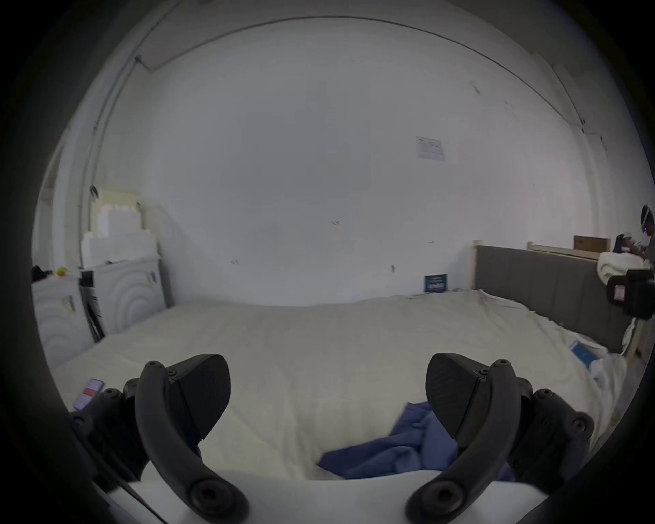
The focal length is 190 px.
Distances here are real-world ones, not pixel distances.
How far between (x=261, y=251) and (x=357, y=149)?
85.9 centimetres

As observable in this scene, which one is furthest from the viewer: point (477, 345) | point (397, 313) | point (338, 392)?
point (397, 313)

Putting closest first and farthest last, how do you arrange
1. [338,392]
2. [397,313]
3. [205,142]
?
[338,392] < [397,313] < [205,142]

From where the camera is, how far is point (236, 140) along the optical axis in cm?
102.5

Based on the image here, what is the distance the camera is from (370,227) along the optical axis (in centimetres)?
110.9

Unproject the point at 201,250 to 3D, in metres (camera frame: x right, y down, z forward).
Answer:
(-0.851, -0.081, 1.126)

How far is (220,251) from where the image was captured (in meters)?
1.126

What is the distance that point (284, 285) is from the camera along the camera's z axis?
1147 millimetres

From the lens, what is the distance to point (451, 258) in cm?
113.1

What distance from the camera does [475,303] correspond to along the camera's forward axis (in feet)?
2.625

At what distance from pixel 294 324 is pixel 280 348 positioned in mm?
200

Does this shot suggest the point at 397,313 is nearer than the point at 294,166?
Yes

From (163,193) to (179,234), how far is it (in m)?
0.391

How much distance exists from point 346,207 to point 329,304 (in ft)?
1.872

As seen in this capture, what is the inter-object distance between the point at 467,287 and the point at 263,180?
1.532 meters

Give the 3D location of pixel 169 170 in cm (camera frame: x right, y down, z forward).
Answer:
(-121.5, -70.8, 104.3)

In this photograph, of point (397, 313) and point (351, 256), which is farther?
point (351, 256)

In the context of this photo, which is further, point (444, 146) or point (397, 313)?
point (444, 146)

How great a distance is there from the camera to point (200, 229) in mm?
1108

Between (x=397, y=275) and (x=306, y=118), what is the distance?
115.7 centimetres

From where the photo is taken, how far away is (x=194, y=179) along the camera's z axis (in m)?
1.058

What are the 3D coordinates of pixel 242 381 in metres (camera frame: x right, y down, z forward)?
(-0.237, 0.329, 0.434)

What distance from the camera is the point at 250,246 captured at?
1.122 m
